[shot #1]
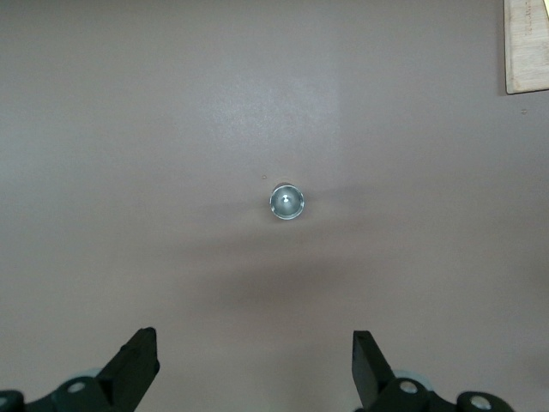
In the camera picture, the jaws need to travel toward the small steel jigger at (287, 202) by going up.
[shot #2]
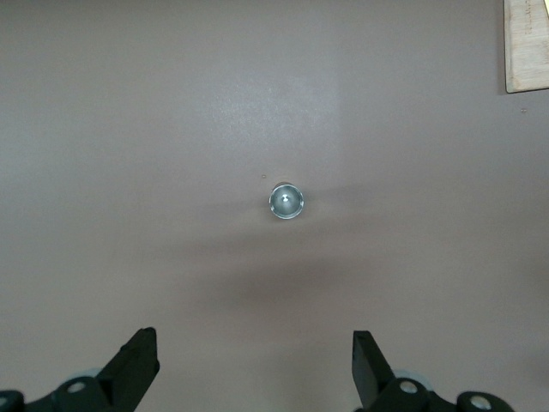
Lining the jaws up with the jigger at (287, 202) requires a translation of two centimetres right and five centimetres up.
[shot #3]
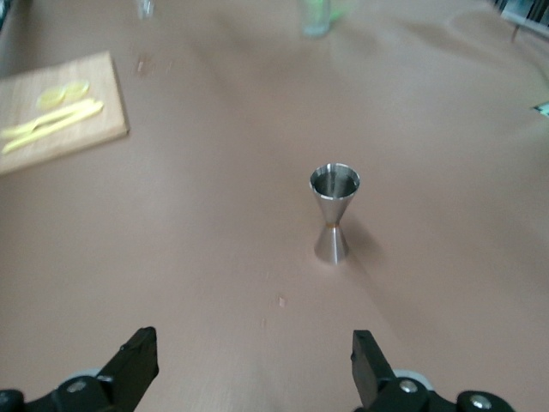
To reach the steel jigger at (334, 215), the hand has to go right.
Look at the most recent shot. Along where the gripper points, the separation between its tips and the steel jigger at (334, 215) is eighteen centimetres.
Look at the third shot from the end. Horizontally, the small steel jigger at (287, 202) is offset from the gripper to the right.
